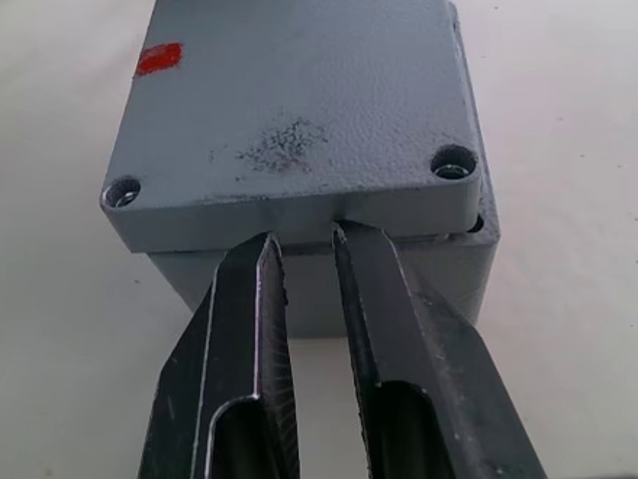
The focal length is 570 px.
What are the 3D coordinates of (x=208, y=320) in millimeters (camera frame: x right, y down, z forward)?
(-16, 11, 81)

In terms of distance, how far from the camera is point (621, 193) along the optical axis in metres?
0.15

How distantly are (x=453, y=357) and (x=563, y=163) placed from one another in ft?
0.36

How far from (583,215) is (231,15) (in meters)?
0.10

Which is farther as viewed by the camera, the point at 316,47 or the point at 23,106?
the point at 23,106

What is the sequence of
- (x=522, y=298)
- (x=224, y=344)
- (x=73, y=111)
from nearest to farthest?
(x=224, y=344)
(x=522, y=298)
(x=73, y=111)

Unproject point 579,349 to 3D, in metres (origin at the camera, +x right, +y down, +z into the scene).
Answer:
(0.057, 0.024, 0.131)

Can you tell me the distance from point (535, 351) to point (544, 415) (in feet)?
0.05

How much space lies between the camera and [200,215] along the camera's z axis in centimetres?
10.1

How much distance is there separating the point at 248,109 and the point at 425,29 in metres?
0.04

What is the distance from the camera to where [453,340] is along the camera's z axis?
0.232ft

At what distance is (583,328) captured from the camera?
13.4 centimetres

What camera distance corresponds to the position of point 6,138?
207 mm

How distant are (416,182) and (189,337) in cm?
4.4

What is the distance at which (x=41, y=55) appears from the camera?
23.1 cm

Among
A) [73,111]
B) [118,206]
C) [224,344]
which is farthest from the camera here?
[73,111]

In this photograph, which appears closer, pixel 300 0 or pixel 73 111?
pixel 300 0

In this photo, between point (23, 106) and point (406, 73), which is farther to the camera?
point (23, 106)

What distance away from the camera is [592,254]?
14.5cm

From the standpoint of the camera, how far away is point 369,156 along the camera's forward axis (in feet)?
0.32

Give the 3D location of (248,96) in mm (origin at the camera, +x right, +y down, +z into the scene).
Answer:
(-14, -28, 111)

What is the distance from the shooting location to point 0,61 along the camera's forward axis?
232 mm
